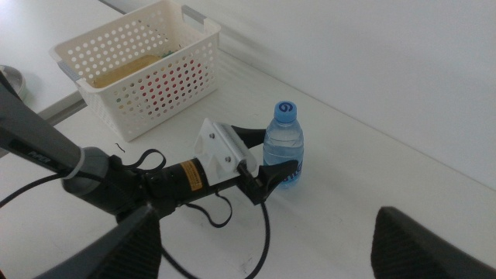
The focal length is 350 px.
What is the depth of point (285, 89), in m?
0.764
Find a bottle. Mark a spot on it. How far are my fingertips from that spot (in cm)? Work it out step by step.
Where the fingertips would meet: pixel (264, 235), depth: about 11.9 cm
Bottle: pixel (283, 142), depth: about 50.6 cm
Ahead = object depth - fingertip depth = 50.6 - 11.9 = 38.7 cm
Right of the fingertips: about 5.1 cm
Down from the fingertips: about -3.1 cm
Straight-line distance = sqrt(ahead^2 + right^2 + down^2) = sqrt(38.7^2 + 5.1^2 + (-3.1)^2) = 39.2 cm
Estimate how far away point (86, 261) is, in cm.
8.2
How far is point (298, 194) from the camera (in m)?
0.581
